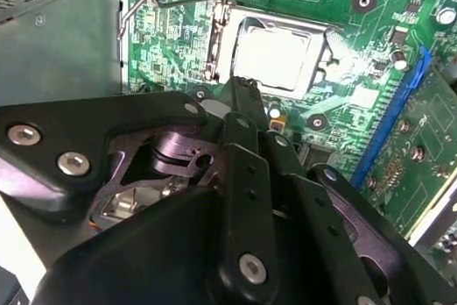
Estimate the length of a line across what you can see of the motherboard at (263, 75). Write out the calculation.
Physical span ≈ 17.8 cm
Endpoints: (127, 75), (448, 75)
Apparent span = 448 - 127 = 321 px
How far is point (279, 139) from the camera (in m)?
0.130
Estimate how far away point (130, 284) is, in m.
0.058
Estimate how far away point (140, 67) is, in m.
0.221
